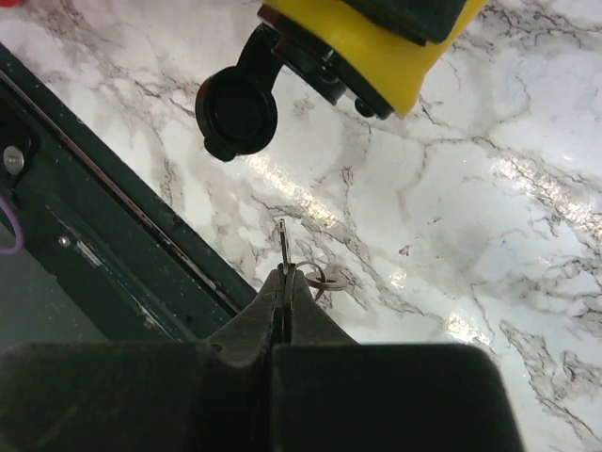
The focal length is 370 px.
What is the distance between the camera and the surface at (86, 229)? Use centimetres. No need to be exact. That's 37 cm.
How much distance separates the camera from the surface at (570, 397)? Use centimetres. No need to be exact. About 24 cm.
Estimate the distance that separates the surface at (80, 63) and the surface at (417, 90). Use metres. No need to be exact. I'd say 0.38 m.
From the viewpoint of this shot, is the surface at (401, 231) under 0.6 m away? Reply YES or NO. YES
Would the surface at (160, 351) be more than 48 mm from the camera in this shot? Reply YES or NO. NO
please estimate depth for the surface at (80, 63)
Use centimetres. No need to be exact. About 34 cm.
